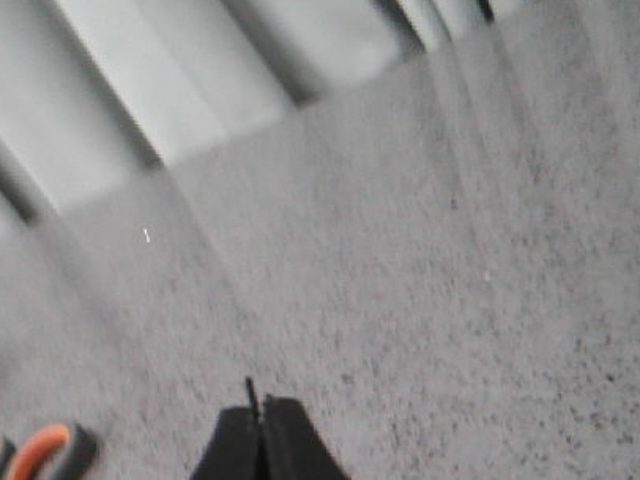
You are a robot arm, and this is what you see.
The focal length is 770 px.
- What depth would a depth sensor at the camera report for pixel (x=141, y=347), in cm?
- 41.1 cm.
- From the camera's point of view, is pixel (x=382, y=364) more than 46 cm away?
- No.
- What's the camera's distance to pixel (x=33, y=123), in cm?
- 66.3 cm.
